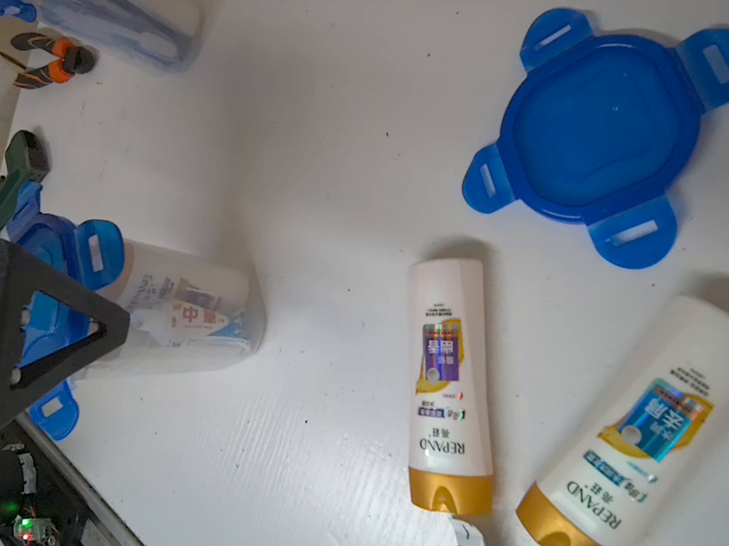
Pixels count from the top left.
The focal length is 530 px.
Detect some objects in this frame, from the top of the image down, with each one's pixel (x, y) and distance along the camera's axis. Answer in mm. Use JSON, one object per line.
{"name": "blue plastic lid", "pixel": [91, 252], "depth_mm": 269}
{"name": "plastic container", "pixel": [187, 313], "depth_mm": 310}
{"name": "white bottle", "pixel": [451, 470], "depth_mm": 257}

